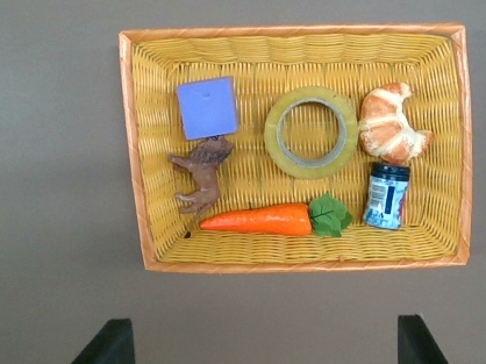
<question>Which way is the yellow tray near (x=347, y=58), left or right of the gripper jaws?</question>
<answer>Right.</answer>
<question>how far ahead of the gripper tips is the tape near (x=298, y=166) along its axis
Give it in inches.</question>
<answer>15.5 inches.</answer>
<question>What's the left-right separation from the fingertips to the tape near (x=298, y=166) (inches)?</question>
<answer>0.6 inches right.</answer>
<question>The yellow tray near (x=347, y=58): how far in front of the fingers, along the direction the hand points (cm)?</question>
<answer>41.3 centimeters.</answer>
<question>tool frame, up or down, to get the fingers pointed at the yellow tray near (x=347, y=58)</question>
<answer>Up.</answer>
